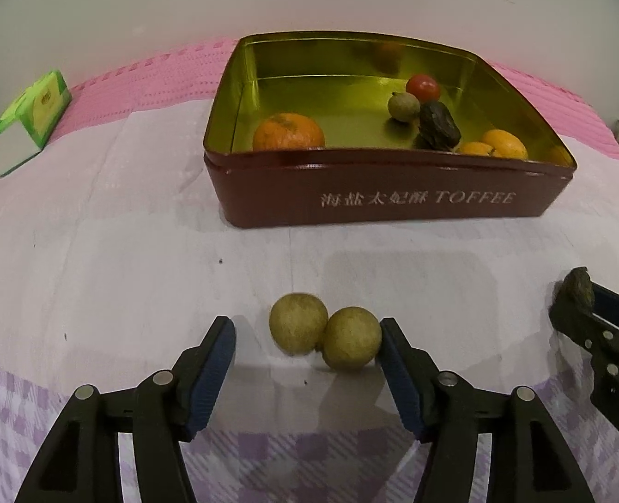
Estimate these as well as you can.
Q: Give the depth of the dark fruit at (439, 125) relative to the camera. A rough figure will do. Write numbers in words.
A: seventeen centimetres
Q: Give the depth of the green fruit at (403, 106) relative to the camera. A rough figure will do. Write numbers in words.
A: nineteen centimetres
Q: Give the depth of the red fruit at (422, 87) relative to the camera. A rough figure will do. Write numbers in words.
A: twenty centimetres
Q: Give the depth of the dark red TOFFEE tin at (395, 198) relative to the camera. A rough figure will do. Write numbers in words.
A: fourteen centimetres
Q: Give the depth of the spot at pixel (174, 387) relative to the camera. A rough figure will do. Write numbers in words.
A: seven centimetres
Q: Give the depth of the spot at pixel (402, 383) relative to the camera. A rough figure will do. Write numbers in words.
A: eight centimetres
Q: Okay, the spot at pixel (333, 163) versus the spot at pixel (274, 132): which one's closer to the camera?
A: the spot at pixel (333, 163)
